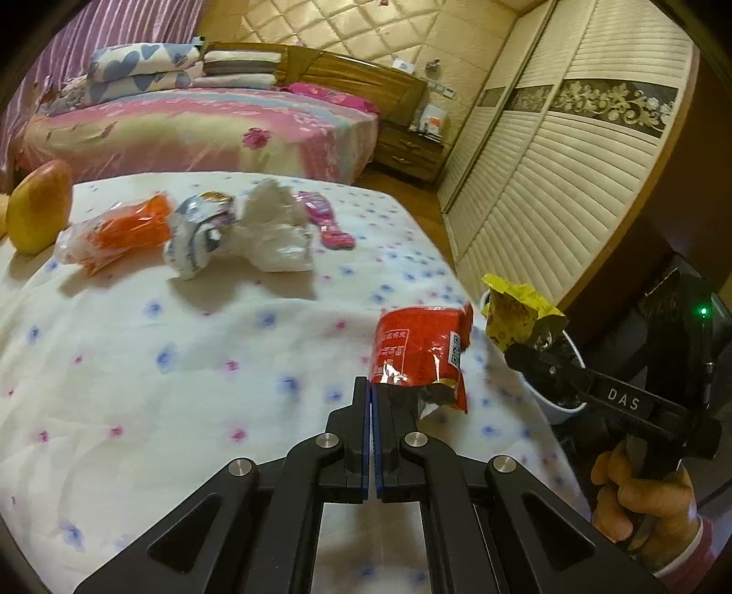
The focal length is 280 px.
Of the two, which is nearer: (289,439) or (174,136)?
(289,439)

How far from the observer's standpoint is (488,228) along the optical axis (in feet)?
3.834

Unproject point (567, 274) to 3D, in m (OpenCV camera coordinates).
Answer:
(0.518, -0.102, 0.606)

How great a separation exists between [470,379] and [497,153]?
1597mm

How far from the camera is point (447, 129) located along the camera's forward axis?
2.125 meters

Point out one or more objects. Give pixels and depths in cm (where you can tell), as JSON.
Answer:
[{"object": "red snack packet", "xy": [419, 352], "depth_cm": 12.6}, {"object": "orange wrapper", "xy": [119, 230]}, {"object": "silver wrapper", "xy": [197, 235], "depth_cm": 14.3}, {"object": "yellow packet", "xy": [517, 315], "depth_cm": 17.4}, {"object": "pink packet", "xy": [327, 221], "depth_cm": 28.0}, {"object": "flowered bedspread", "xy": [137, 366], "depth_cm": 11.9}]

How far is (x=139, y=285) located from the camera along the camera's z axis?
15.3 cm

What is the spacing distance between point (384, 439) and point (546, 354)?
142mm

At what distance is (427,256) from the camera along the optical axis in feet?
1.023

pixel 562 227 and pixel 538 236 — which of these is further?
pixel 538 236

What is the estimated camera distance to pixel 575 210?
2.015 ft

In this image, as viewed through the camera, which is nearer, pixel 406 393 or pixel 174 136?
pixel 406 393

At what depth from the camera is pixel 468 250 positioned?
1340 millimetres

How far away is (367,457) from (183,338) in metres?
0.135

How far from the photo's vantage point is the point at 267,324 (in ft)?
0.573

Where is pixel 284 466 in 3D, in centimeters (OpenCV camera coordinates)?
(-2.3, 4.1, 6.5)

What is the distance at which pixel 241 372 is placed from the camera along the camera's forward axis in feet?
0.478

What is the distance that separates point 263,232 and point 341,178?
2.887 ft
